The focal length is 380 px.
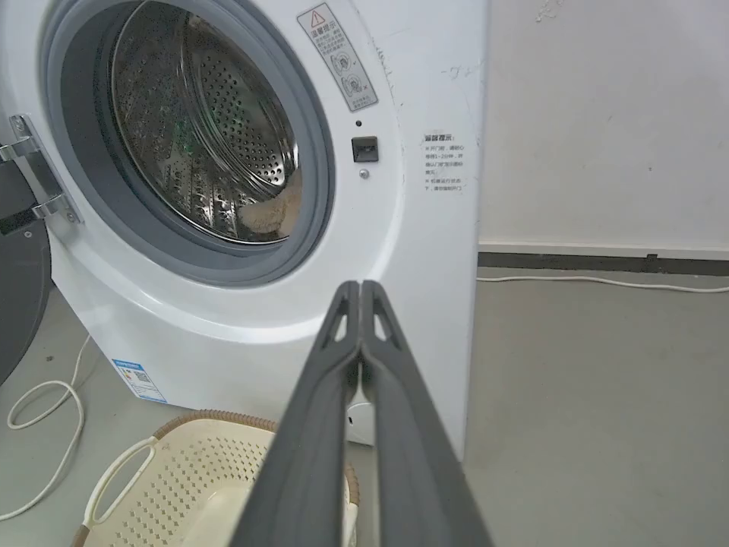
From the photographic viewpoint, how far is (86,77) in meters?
0.390

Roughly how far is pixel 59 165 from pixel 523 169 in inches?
31.61

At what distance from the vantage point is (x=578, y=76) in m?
0.680

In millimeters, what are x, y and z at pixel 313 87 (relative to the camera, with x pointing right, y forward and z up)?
(-43, 308, 156)

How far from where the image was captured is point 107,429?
68.4 centimetres

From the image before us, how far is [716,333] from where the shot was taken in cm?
69.7

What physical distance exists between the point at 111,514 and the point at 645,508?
67.7cm

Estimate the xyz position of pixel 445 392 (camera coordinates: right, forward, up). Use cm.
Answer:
(9.6, 45.0, -14.2)

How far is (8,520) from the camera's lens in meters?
0.557

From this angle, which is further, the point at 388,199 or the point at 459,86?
the point at 388,199

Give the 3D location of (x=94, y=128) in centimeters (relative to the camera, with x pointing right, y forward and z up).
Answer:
(-33.0, 43.2, 17.8)

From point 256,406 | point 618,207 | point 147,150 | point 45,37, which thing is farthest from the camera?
point 618,207

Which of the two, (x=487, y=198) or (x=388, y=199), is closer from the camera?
(x=388, y=199)

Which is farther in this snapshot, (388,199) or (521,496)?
(521,496)

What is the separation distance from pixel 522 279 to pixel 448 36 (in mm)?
744

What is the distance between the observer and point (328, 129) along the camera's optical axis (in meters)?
0.326

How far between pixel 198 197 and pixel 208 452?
39.4cm

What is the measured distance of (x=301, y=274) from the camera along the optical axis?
42.7 centimetres

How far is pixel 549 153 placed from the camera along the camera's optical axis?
2.518 ft

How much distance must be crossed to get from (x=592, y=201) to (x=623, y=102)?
0.650 feet

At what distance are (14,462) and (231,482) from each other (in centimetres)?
45.9

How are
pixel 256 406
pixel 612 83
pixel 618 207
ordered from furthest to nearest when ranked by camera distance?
pixel 618 207 > pixel 612 83 > pixel 256 406

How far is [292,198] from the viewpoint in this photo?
2.058 ft
